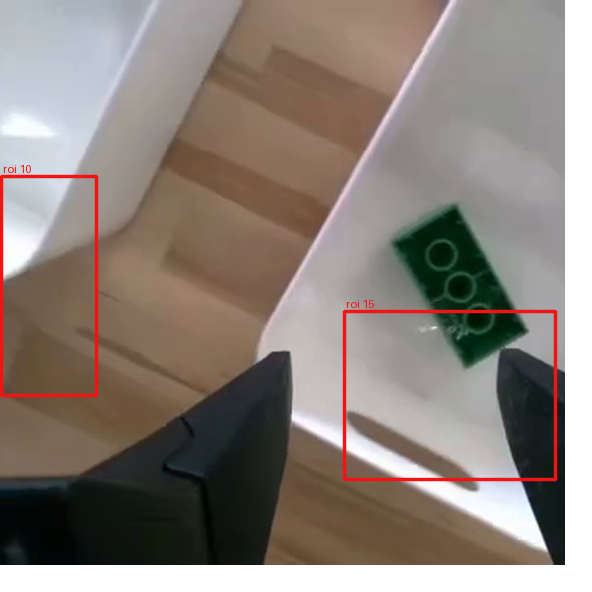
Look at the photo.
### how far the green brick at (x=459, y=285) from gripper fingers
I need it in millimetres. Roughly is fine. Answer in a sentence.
That's about 122 mm.

